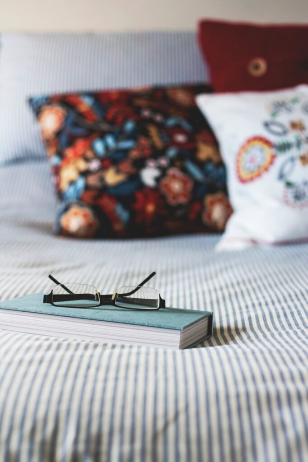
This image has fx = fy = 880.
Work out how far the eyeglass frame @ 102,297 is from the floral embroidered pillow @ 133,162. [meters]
0.78
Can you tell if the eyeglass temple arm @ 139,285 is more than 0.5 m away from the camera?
yes
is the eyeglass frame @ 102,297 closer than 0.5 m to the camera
no
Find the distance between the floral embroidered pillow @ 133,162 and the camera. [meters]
1.77
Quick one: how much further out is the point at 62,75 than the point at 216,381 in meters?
1.28
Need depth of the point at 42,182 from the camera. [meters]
1.94
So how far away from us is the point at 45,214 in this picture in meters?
1.85
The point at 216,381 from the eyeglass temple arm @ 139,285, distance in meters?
0.22
